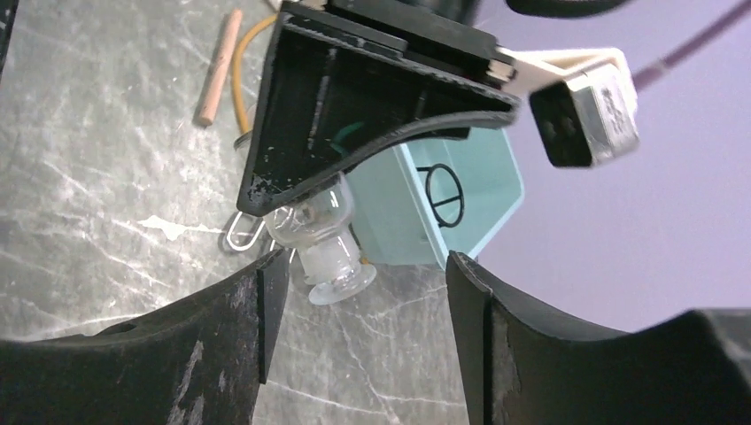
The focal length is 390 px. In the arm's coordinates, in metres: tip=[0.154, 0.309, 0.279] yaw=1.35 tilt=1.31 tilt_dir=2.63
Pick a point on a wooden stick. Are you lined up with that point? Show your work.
Wooden stick: pixel (228, 42)
Going straight down, the gripper lands at: (139, 298)
Error right in the image ≈ 0.034 m
Error up in the image ≈ 0.280 m
Image right, in the arm's axes = (cos(yaw), sin(yaw)) = (cos(1.35), sin(1.35)) = (0.219, 0.976)
Image up, in the arm's axes = (-sin(yaw), cos(yaw)) = (-0.976, 0.219)
Move = error right · image right + error up · image up = 0.034 · (0.219, 0.976) + 0.280 · (-0.976, 0.219) = (-0.266, 0.095) m
Target = tip + move = (0.154, 0.309) + (-0.266, 0.095) = (-0.112, 0.404) m
Distance to move = √((-0.266)² + 0.095²) = 0.282 m
Lined up (within 0.02 m)? 0.282 ≥ 0.02, so no
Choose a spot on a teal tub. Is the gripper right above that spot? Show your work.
Teal tub: pixel (402, 238)
Going straight down, the gripper lands at: (139, 298)
Error right in the image ≈ 0.240 m
Error up in the image ≈ 0.082 m
Image right, in the arm's axes = (cos(yaw), sin(yaw)) = (cos(1.35), sin(1.35)) = (0.219, 0.976)
Image up, in the arm's axes = (-sin(yaw), cos(yaw)) = (-0.976, 0.219)
Move = error right · image right + error up · image up = 0.240 · (0.219, 0.976) + 0.082 · (-0.976, 0.219) = (-0.027, 0.252) m
Target = tip + move = (0.154, 0.309) + (-0.027, 0.252) = (0.127, 0.561) m
Distance to move = √((-0.027)² + 0.252²) = 0.253 m
Lined up (within 0.02 m)? 0.253 ≥ 0.02, so no
